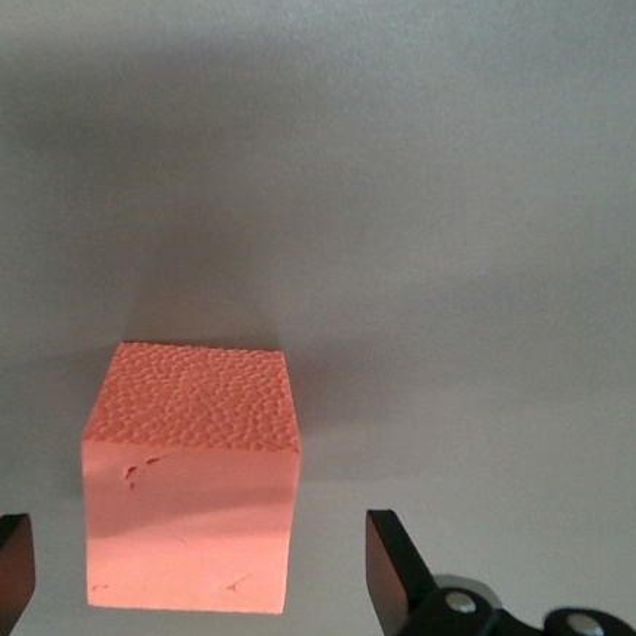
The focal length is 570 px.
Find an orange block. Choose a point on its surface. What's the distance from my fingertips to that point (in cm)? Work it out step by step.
Where the fingertips would meet: pixel (199, 521), depth ≈ 16.4 cm
Orange block: pixel (190, 448), depth ≈ 15.6 cm
Ahead = object depth - fingertip depth = 15.6 - 16.4 = -0.8 cm
Right of the fingertips ≈ -0.2 cm
Down from the fingertips ≈ -2.3 cm
Straight-line distance = √(ahead² + right² + down²) = √((-0.8)² + (-0.2)² + (-2.3)²) = 2.4 cm
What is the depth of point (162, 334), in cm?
20.6
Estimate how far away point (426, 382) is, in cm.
21.5
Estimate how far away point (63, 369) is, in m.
0.211
